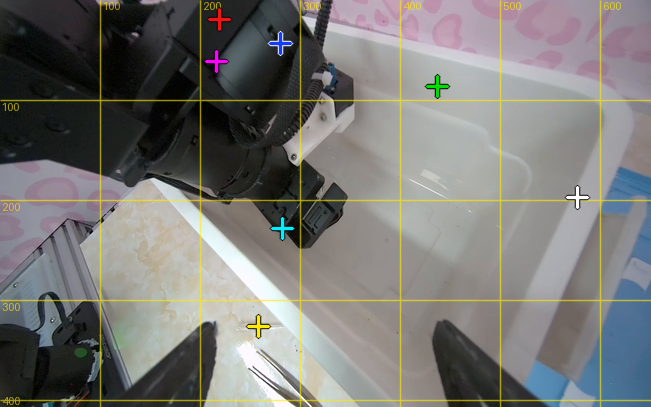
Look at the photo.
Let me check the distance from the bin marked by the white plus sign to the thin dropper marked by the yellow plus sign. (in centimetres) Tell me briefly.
Close to 33.6 cm.
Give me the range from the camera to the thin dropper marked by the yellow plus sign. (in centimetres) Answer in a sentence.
Its depth is about 31.2 cm.
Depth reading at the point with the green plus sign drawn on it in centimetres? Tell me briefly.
20.9 cm.
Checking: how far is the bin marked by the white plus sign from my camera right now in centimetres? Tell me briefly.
Approximately 12.5 cm.
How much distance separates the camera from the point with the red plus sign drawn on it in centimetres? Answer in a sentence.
The depth is 10.1 cm.
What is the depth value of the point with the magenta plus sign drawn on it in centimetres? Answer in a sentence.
That's 11.2 cm.
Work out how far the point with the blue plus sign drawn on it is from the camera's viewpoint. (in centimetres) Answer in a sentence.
Its depth is about 11.2 cm.
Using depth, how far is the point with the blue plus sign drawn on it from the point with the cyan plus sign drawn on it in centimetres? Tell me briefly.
Best guess: 13.9 cm.
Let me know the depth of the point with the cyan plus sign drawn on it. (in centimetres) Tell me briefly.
21.2 cm, roughly.
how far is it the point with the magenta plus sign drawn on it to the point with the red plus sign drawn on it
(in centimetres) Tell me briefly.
Best guess: 1.7 cm.
